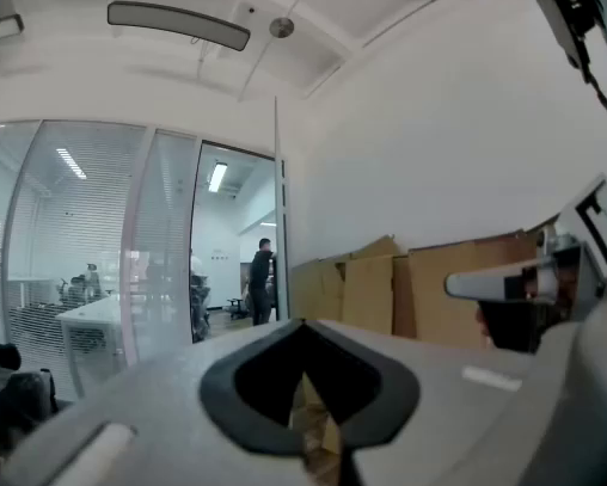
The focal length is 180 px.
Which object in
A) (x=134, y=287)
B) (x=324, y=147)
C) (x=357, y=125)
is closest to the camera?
(x=134, y=287)

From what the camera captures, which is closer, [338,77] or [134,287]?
[134,287]

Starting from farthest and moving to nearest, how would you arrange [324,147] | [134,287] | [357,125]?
[324,147] > [357,125] > [134,287]

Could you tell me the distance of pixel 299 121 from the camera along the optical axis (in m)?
2.003

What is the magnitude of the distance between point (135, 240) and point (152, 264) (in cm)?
20.4

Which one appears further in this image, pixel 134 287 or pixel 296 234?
pixel 296 234

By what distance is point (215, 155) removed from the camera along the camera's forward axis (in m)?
1.377

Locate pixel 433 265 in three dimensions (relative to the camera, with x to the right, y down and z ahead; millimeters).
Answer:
(551, 103, 680)

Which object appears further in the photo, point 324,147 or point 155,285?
point 324,147

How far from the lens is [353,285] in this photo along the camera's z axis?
989mm

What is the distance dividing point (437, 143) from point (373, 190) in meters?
0.527

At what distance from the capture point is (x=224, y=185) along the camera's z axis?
1.398 metres

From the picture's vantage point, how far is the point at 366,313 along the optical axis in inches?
34.37

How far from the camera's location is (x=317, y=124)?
71.17 inches

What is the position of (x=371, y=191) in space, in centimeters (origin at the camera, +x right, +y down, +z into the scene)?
(49.5, -37.0, 124.0)

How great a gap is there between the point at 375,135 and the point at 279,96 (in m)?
1.502

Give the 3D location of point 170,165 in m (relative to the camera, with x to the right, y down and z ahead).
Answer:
(-1.041, -0.599, 1.121)

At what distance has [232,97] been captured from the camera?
58.21 inches

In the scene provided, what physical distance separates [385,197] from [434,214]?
351mm

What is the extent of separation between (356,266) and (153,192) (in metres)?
1.484

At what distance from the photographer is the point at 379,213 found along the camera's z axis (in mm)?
1183

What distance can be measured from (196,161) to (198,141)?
206 mm

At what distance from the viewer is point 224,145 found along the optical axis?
4.587ft
